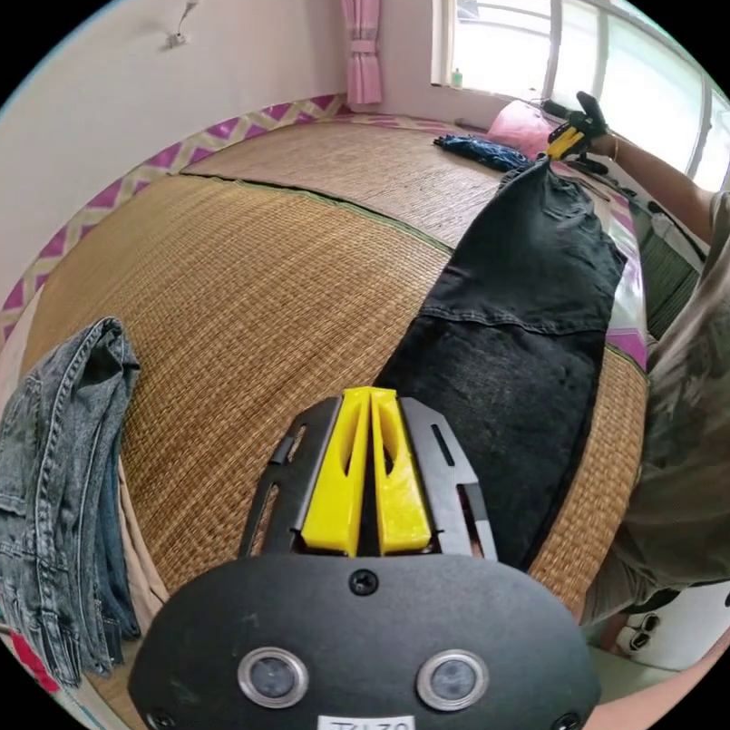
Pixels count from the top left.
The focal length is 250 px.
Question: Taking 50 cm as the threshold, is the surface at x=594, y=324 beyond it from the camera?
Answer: no

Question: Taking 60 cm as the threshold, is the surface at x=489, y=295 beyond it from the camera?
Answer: no

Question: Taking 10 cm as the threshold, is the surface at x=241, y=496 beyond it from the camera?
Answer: yes

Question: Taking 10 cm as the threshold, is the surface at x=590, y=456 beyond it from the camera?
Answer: yes

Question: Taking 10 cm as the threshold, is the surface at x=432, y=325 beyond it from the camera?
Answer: yes

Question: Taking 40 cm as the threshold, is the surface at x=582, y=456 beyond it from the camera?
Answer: no

